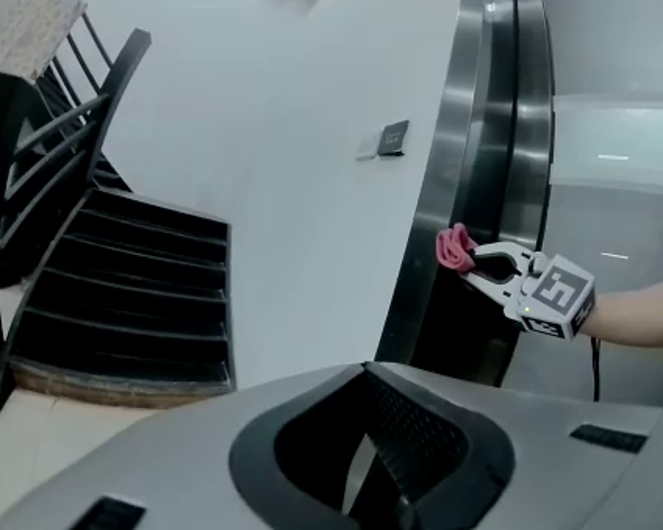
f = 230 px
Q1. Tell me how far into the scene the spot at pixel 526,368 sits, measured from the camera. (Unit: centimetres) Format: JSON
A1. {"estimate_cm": 36.8}

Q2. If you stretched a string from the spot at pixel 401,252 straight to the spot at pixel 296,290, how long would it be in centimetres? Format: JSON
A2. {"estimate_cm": 43.7}

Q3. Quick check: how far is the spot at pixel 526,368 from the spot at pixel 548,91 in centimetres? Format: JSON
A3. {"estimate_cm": 65.3}

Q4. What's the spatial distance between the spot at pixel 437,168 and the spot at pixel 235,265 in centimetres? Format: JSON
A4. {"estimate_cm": 152.9}

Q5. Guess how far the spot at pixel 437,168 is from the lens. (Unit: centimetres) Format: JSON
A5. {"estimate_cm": 35.0}

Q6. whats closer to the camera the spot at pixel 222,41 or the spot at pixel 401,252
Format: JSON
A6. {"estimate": "spot at pixel 401,252"}

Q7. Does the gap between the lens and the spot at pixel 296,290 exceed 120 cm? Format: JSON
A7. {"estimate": false}

